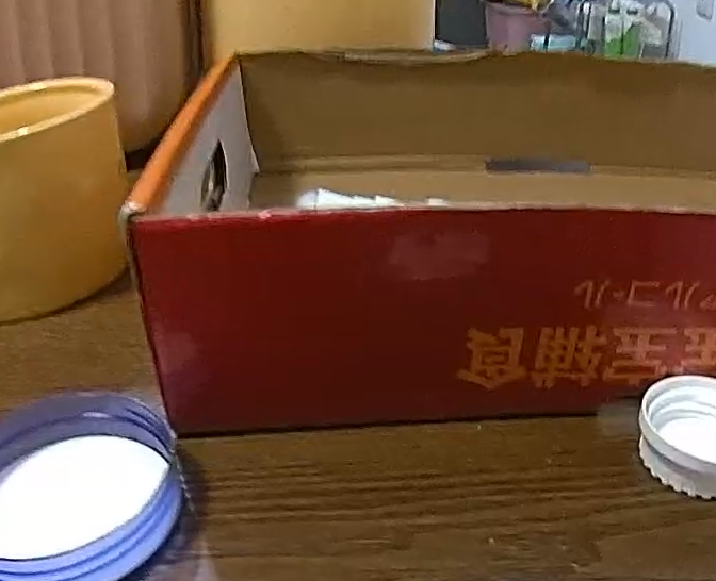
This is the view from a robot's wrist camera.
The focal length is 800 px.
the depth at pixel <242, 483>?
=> 0.214 metres
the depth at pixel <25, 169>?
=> 0.280 metres
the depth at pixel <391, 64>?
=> 0.402 metres
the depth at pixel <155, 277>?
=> 0.205 metres
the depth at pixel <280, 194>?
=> 0.399 metres
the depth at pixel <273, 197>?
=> 0.396 metres
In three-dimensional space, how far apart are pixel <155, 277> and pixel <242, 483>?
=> 0.061 metres
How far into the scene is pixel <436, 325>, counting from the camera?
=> 0.215 metres
